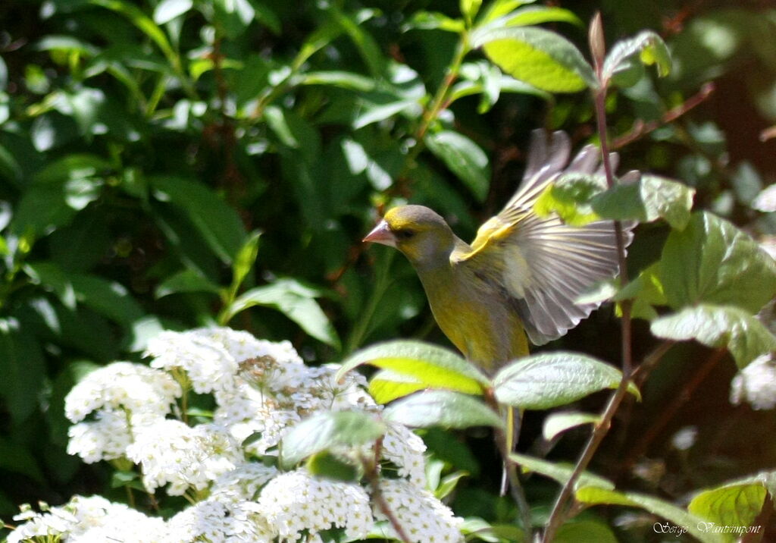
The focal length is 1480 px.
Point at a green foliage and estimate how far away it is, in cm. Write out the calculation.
Location: (554, 380)
Endpoints: (493, 386), (621, 374)
Size in pixels = sqrt((621 - 493)^2 + (386 - 374)^2) = 129 px
True size ≈ 6.3 cm
Distance from the camera = focal length * true size / size in pixels = 1480 * 6.3 / 129 = 72.3 cm
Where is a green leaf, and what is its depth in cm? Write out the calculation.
Location: (421, 365)
Endpoints: (350, 356), (488, 381)
Size in pixels = sqrt((488 - 350)^2 + (381 - 356)^2) = 140 px
True size ≈ 6.8 cm
Distance from the camera = focal length * true size / size in pixels = 1480 * 6.8 / 140 = 71.9 cm
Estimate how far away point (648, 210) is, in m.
0.709
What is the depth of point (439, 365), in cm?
71.4
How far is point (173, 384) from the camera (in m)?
0.959
